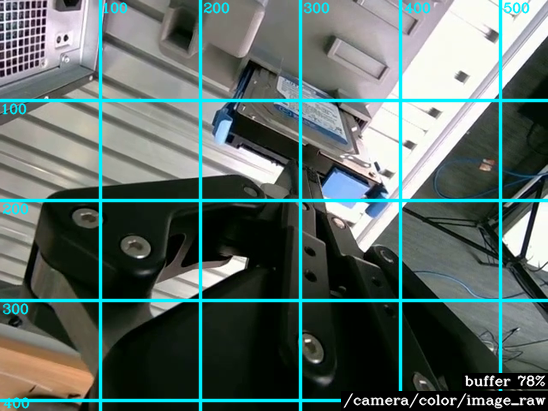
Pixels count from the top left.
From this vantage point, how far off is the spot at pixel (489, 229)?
~48.7in
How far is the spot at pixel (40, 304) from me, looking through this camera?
~3.2in
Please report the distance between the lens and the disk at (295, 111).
~9.3in
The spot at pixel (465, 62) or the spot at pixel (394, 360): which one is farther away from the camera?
the spot at pixel (465, 62)
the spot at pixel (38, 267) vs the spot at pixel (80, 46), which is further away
the spot at pixel (80, 46)
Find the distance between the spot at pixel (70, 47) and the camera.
~11.8in
